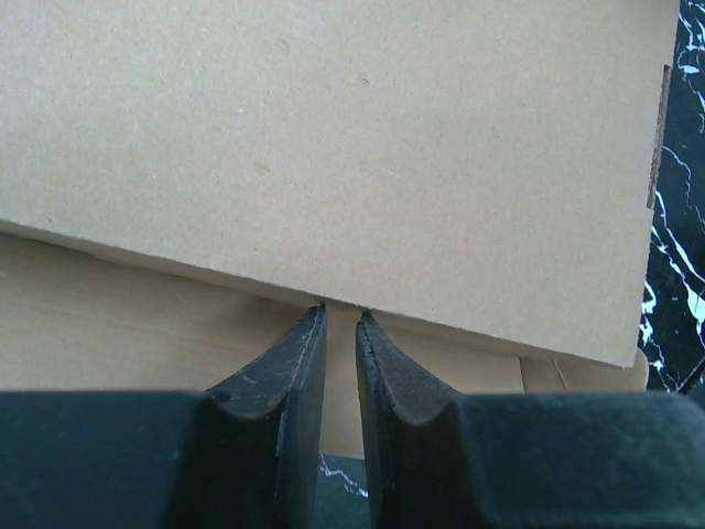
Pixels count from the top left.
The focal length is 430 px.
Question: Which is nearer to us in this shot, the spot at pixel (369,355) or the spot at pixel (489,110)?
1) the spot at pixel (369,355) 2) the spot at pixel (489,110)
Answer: 1

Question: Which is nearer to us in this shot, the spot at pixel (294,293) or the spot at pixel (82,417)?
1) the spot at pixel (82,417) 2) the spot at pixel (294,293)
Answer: 1

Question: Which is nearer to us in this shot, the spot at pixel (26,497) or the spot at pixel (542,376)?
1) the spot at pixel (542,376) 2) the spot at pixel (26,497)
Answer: 2

